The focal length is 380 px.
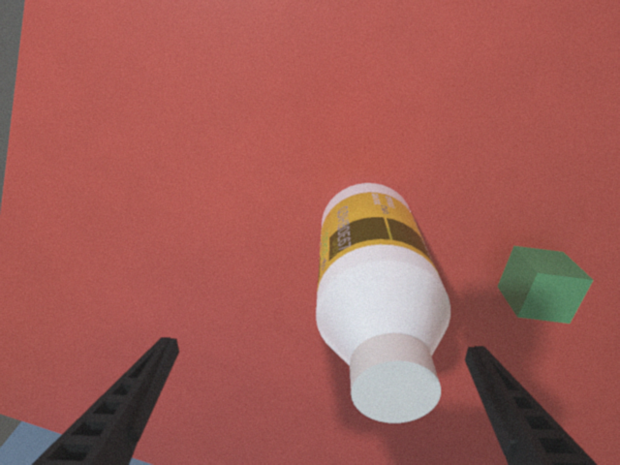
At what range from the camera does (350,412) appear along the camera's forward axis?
326 millimetres

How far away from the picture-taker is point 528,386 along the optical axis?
301 millimetres

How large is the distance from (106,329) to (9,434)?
214.3 cm

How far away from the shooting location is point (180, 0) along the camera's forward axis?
0.194 m

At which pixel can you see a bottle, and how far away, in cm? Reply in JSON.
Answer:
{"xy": [381, 302], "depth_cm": 14.4}

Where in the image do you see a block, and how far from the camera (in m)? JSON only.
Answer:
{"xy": [543, 284], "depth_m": 0.221}

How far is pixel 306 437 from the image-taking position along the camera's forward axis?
344mm

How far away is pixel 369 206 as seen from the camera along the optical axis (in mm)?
201

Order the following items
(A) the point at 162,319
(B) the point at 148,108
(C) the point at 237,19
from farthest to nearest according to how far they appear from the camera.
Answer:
1. (A) the point at 162,319
2. (B) the point at 148,108
3. (C) the point at 237,19

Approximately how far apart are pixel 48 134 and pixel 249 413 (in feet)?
0.857

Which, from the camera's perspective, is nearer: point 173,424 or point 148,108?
point 148,108

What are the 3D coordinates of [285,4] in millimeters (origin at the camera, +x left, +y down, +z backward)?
(12, -114, -192)

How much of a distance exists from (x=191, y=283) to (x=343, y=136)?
0.148 metres

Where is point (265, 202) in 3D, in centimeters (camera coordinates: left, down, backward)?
(2.8, -1.9, -24.2)

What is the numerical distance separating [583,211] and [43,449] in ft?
2.150

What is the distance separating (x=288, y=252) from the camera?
0.258 metres

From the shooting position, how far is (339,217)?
0.205 m

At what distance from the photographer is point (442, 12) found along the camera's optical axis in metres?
0.190

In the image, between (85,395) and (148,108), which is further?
(85,395)
